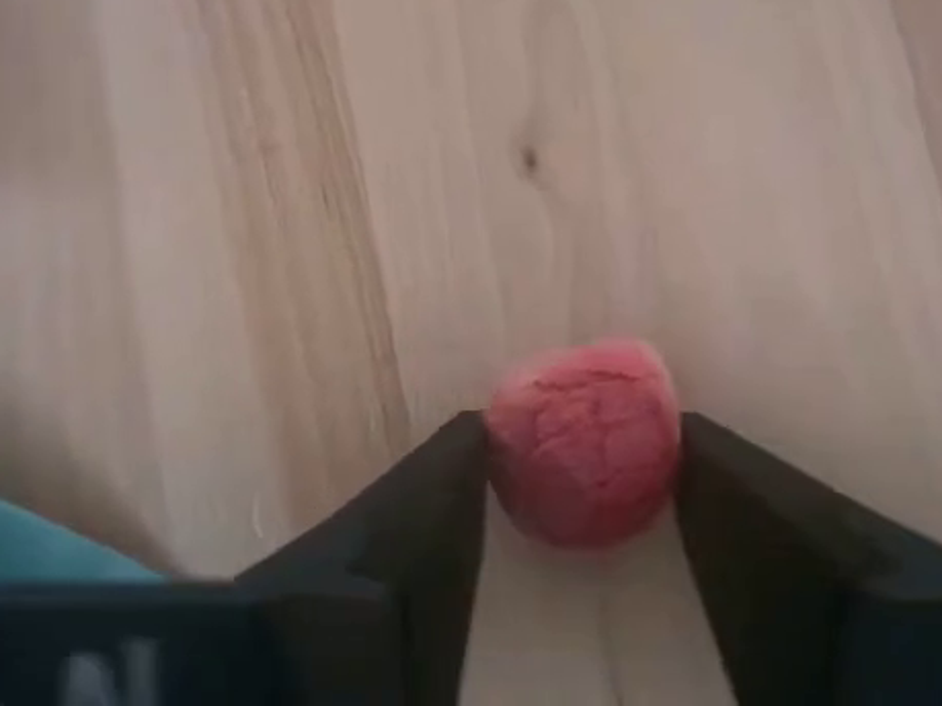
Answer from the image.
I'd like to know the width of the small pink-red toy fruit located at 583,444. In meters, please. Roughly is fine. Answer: Probably around 0.03 meters.
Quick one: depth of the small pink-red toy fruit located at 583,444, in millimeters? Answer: 90 millimeters from the camera.
